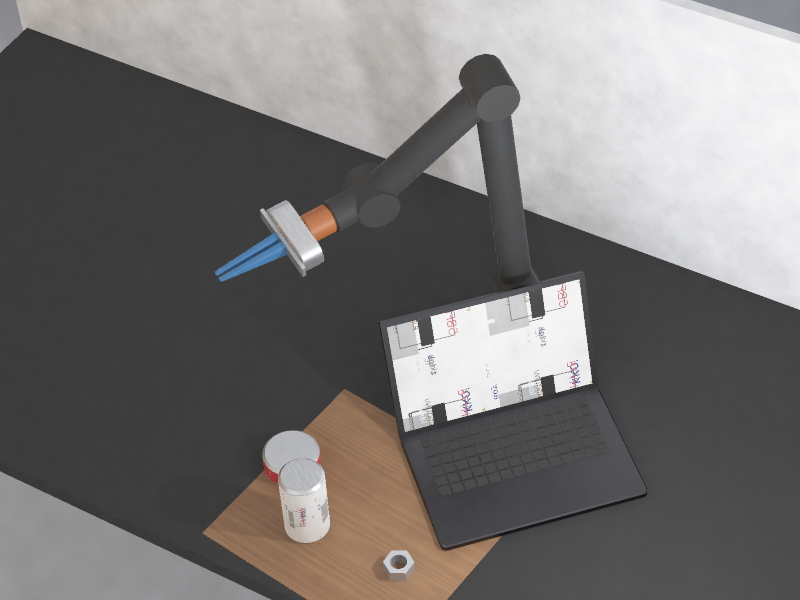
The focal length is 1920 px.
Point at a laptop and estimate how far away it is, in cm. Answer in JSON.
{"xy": [506, 412], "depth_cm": 290.4}
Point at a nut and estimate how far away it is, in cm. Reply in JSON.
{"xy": [395, 559], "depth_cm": 273.2}
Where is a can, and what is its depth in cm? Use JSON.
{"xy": [288, 451], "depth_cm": 284.0}
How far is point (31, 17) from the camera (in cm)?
356.2
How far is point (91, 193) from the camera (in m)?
3.281
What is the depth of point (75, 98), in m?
3.449
